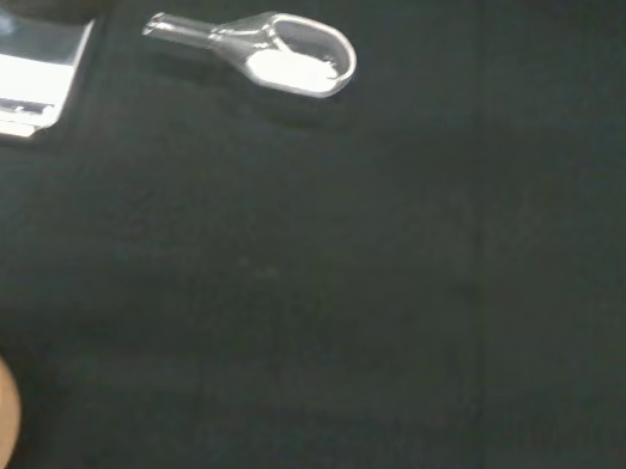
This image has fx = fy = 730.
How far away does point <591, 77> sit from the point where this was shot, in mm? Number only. 409
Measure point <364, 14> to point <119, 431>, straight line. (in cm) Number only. 25.7
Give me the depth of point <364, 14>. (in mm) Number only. 412
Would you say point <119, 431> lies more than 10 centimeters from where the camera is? Yes
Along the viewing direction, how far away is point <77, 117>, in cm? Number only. 35.9
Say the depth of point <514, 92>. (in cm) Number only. 39.8
